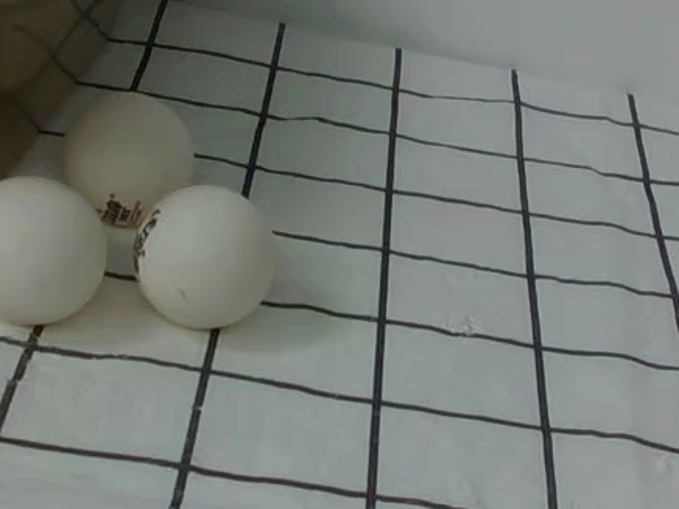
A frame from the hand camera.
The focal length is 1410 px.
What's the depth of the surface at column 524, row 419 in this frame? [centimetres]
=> 39.8
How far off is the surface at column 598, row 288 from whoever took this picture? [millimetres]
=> 463
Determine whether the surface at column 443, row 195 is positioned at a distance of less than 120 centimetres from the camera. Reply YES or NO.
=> YES
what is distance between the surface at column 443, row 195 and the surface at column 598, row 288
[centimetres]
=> 6.8
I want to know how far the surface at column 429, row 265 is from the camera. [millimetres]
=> 458
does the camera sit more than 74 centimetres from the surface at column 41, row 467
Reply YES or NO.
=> NO
